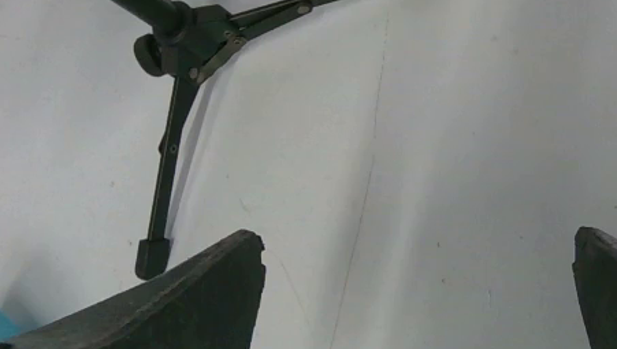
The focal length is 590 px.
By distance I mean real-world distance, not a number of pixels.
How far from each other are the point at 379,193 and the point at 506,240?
6.4cm

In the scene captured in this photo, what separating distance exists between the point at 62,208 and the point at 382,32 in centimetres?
21.3

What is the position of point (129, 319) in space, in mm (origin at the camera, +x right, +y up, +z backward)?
(-26, -22, -94)

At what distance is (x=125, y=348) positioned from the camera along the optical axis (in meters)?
0.09

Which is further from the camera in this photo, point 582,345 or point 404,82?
point 404,82

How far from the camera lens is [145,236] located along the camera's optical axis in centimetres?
33.8

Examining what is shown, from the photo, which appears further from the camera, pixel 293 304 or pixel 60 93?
pixel 60 93

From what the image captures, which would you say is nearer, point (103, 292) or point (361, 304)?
point (361, 304)

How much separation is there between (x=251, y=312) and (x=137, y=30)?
28.0 cm

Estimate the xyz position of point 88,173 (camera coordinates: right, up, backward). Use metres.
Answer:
(-0.125, 0.001, -0.370)

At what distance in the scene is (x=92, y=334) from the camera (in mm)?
89

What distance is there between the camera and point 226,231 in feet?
1.03

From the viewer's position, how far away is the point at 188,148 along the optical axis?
33.9 centimetres

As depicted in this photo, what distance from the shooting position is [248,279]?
140 mm

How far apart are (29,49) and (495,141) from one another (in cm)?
31.8

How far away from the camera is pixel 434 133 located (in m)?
0.27

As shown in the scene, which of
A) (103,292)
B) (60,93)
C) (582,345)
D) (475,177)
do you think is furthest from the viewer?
(60,93)

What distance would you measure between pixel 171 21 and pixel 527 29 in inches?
6.58

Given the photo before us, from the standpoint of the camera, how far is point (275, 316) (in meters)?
0.29

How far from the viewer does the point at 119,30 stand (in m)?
0.39

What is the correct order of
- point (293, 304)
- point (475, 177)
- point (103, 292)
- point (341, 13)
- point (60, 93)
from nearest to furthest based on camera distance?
point (475, 177), point (293, 304), point (341, 13), point (103, 292), point (60, 93)

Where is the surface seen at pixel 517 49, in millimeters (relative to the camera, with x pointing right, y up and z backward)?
(97, 58, -261)

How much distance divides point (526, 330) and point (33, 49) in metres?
0.36
